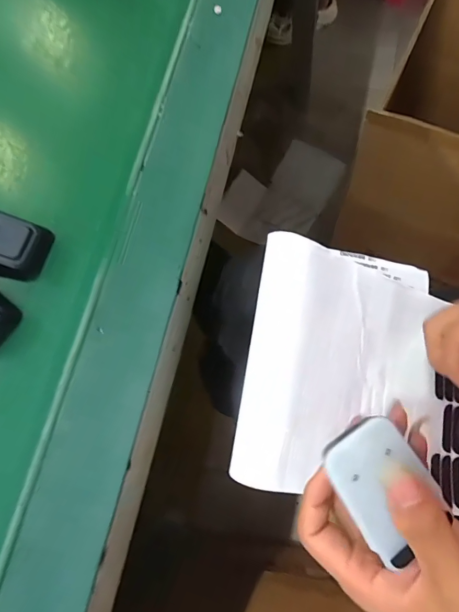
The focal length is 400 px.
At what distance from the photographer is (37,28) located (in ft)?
3.495

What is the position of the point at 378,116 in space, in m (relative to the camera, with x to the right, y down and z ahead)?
(0.200, -0.247, 0.513)

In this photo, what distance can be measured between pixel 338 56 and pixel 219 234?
693 millimetres

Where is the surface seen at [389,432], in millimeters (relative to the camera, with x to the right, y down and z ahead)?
(82, 64, 189)

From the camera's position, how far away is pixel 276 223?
1.095m

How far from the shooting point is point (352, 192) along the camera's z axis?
646 millimetres

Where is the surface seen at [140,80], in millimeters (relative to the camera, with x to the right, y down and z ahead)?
(-234, -635, 1213)

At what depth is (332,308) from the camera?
28.2 cm

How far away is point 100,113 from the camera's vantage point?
4.147ft

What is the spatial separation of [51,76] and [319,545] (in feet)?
4.266

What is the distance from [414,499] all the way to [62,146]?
1.380 m

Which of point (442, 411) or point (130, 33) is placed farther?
point (130, 33)

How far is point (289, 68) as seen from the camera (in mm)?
1024

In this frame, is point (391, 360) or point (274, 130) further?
point (274, 130)

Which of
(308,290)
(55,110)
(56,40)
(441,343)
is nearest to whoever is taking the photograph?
(441,343)

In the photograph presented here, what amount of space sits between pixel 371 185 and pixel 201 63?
0.355 metres

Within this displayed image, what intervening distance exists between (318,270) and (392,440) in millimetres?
132

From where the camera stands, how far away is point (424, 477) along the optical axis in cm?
17.8

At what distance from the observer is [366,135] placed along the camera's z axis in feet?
1.799

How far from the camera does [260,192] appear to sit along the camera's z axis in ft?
3.677

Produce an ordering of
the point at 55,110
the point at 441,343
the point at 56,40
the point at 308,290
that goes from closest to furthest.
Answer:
the point at 441,343, the point at 308,290, the point at 56,40, the point at 55,110

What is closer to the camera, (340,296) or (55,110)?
(340,296)

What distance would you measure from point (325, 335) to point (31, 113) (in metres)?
1.238
